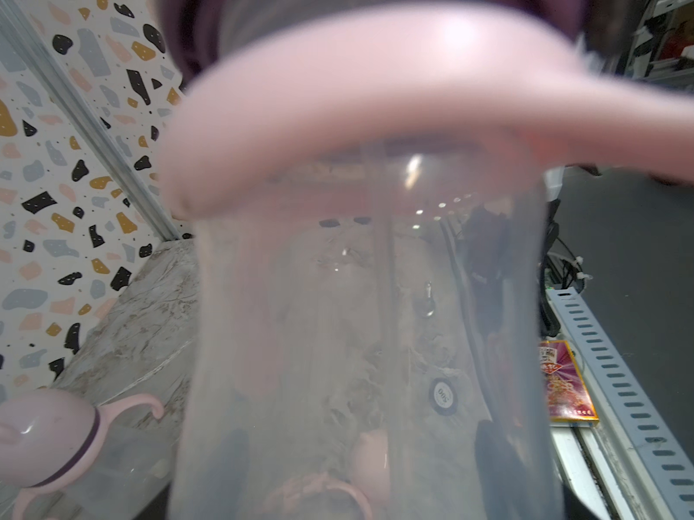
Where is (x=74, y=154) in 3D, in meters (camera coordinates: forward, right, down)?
(0.612, -0.552, -0.200)

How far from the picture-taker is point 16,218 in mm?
512

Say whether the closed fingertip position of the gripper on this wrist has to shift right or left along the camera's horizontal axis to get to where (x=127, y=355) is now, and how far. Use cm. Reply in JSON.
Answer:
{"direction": "left", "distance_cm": 38.3}

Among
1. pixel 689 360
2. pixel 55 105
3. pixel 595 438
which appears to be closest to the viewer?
pixel 595 438

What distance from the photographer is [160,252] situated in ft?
2.415

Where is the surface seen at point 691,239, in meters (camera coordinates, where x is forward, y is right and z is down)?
(0.446, 0.549, -0.031)

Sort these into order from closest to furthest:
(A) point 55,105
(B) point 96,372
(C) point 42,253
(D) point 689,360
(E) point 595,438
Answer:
(E) point 595,438 → (D) point 689,360 → (B) point 96,372 → (C) point 42,253 → (A) point 55,105

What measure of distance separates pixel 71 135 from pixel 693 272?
3.631ft

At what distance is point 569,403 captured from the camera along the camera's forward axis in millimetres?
307

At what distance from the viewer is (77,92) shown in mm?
608

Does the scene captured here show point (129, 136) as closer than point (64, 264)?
No

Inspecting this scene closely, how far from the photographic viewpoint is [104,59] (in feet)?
1.902

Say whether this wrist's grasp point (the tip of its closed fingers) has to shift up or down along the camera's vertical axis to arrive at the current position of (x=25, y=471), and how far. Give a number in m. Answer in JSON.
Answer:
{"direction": "down", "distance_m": 0.100}

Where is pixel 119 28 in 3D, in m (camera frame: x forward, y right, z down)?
(0.551, -0.409, -0.391)

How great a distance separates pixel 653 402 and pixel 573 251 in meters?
0.241

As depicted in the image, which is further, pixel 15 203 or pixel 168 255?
pixel 168 255

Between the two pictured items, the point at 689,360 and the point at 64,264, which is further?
the point at 64,264

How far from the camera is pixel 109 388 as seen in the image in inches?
18.34

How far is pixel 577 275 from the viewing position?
1.438 ft

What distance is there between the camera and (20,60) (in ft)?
1.780

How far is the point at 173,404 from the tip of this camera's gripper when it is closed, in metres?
0.438

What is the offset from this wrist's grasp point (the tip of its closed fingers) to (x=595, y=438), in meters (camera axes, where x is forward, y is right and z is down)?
(0.198, 0.260, 0.122)

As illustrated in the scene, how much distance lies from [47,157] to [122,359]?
387 millimetres

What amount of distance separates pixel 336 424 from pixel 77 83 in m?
0.797

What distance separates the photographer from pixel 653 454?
0.273m

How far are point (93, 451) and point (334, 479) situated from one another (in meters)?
0.323

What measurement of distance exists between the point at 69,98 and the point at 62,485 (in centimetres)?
67.1
